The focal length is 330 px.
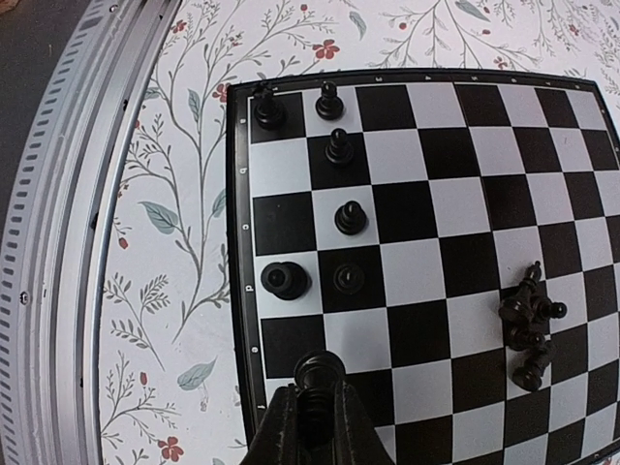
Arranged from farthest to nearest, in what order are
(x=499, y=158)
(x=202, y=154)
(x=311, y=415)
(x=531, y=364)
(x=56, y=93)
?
(x=56, y=93)
(x=202, y=154)
(x=499, y=158)
(x=531, y=364)
(x=311, y=415)

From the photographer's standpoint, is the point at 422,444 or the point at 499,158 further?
the point at 499,158

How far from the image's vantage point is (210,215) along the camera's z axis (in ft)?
0.625

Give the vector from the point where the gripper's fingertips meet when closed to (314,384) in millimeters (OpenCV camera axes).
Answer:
(0, 0, 12)

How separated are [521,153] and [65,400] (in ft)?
1.154

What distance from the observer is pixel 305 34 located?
213 millimetres

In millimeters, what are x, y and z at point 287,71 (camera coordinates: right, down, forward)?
(-17, -108, 207)

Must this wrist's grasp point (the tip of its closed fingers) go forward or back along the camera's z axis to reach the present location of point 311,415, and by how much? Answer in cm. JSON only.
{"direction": "back", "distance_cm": 1.8}

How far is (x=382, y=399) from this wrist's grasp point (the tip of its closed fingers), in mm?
73

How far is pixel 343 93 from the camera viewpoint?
18.2cm

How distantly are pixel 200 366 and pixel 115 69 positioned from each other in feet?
0.791

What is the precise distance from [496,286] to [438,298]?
0.035 metres

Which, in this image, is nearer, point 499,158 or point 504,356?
point 504,356

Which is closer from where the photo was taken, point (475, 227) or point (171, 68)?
point (475, 227)

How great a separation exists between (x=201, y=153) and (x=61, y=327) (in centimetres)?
16.2

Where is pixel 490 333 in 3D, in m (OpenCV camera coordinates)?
(0.094, 0.054, 0.151)

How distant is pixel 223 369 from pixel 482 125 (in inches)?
8.24

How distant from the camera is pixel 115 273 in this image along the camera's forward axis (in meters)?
0.188

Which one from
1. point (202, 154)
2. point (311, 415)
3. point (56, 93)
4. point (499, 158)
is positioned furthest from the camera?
point (56, 93)

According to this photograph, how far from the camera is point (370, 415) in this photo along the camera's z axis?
0.148m

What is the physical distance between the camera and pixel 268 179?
0.572ft

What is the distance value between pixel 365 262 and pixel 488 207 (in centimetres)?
7.6

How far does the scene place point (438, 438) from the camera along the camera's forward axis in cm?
14.2

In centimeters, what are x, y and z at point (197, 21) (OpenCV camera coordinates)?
(-9.5, -17.2, 22.4)

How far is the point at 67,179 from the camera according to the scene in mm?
203

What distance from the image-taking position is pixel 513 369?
0.146m

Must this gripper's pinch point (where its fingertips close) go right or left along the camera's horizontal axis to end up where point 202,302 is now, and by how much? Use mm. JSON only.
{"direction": "left", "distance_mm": 64}
